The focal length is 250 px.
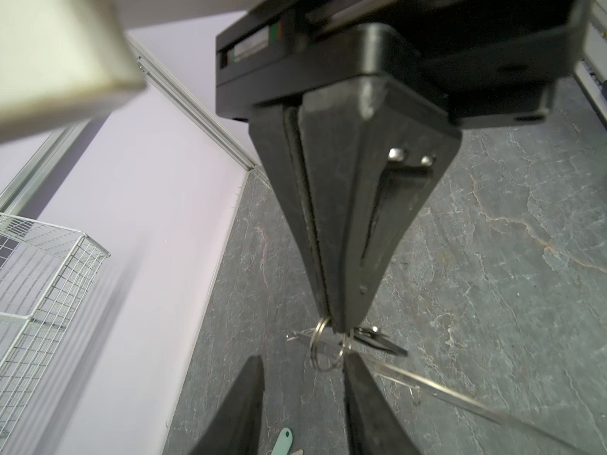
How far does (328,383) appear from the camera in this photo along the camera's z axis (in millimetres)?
370

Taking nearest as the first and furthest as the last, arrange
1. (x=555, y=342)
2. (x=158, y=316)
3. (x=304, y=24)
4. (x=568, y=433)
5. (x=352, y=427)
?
(x=304, y=24)
(x=352, y=427)
(x=568, y=433)
(x=555, y=342)
(x=158, y=316)

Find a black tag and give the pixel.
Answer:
[378, 340]

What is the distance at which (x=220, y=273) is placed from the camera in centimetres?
65.4

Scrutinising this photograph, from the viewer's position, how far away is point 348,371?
8.7cm

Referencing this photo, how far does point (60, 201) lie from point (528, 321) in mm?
729

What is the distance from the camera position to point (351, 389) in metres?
0.081

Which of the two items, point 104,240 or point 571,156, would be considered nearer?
point 571,156

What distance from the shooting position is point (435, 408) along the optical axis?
292mm

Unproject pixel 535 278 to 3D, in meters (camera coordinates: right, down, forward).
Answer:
(0.262, 0.053, 0.295)

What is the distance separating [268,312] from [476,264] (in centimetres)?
35.3

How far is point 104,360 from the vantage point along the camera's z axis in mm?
479

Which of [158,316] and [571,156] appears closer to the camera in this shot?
[571,156]

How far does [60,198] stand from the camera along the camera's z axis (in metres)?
0.461

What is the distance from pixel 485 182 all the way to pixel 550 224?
0.308 ft

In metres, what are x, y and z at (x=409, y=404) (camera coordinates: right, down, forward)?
(0.125, 0.195, 0.306)

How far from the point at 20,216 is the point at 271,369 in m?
0.473

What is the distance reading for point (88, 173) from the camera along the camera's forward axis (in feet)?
1.648
